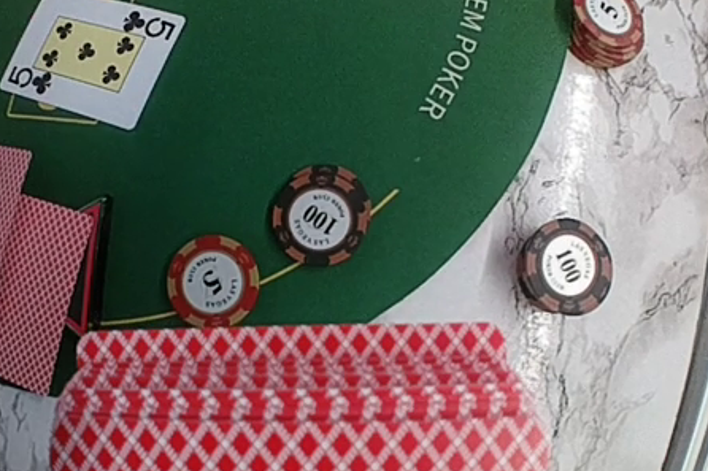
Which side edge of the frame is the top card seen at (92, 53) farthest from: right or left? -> right
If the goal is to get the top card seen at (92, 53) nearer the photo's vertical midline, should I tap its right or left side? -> left
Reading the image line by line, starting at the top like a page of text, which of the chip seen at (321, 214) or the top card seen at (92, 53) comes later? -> the chip
